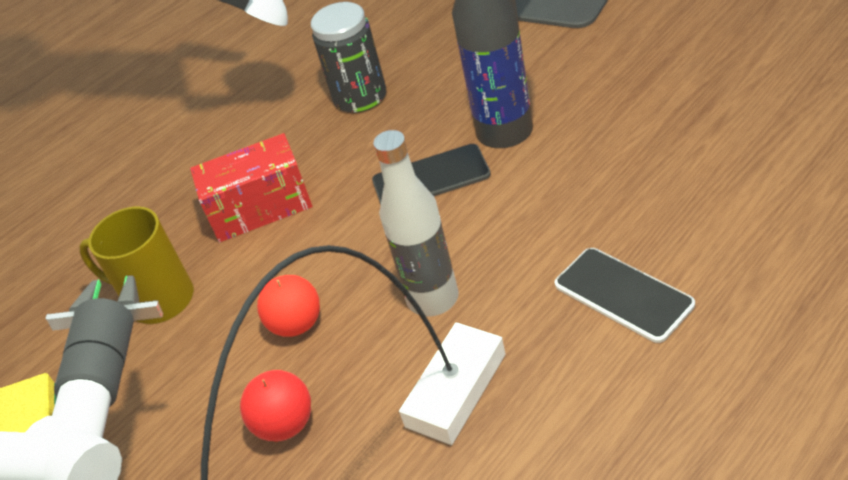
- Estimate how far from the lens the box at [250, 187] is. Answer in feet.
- 4.0 feet
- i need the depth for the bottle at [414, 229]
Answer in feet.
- 3.3 feet
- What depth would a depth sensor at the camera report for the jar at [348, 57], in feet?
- 4.3 feet
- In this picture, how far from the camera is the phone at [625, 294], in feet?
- 3.5 feet
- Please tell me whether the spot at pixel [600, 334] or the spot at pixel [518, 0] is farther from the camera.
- The spot at pixel [518, 0]
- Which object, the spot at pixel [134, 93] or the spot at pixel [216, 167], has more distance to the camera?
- The spot at pixel [134, 93]
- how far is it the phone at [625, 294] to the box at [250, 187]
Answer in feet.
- 1.5 feet
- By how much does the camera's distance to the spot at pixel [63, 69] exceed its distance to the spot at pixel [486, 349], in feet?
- 2.0 feet
